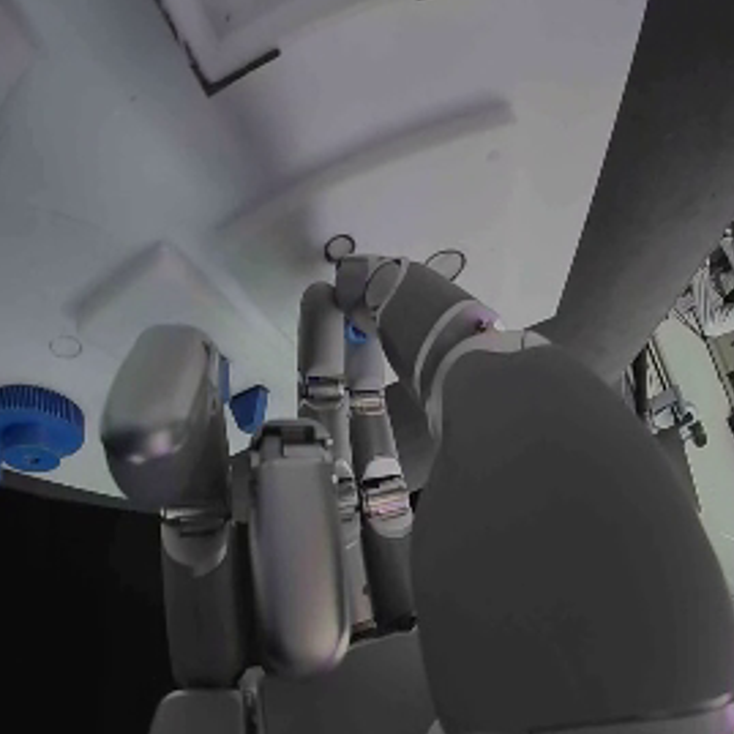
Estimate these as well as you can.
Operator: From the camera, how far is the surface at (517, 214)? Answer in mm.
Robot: 151 millimeters
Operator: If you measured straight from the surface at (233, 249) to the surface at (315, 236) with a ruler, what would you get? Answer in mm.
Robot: 31 millimeters
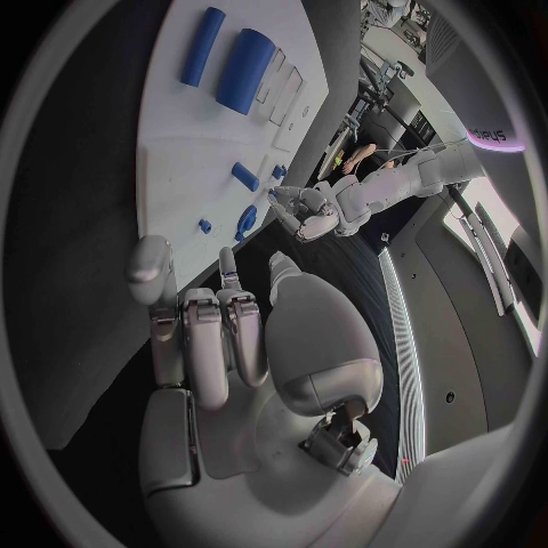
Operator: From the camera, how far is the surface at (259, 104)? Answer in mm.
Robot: 149 millimeters
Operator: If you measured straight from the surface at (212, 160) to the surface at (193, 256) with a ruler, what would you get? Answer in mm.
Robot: 141 millimeters
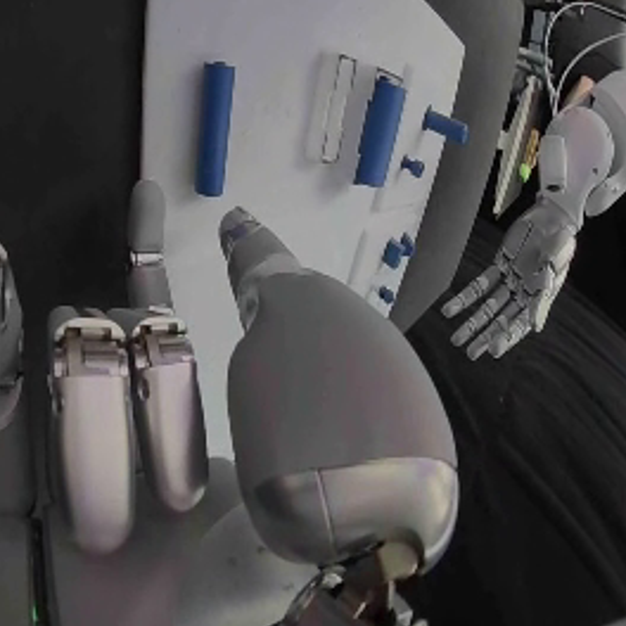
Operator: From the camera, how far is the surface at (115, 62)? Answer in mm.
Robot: 95 millimeters
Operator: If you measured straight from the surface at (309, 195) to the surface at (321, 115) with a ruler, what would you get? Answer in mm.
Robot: 46 millimeters
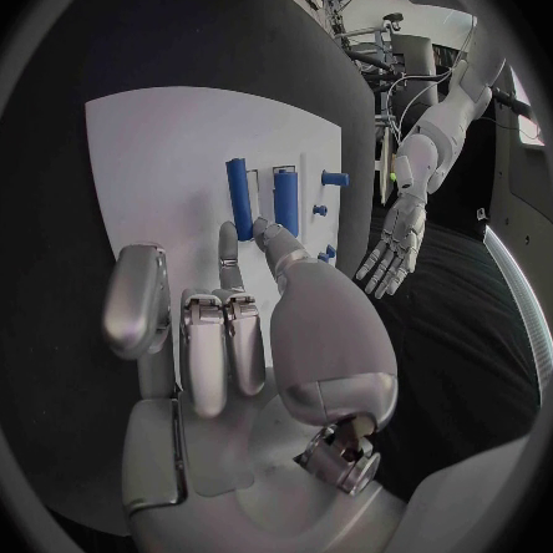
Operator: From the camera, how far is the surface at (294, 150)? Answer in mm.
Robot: 204 millimeters
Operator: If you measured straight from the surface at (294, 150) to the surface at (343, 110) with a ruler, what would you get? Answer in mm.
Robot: 238 millimeters
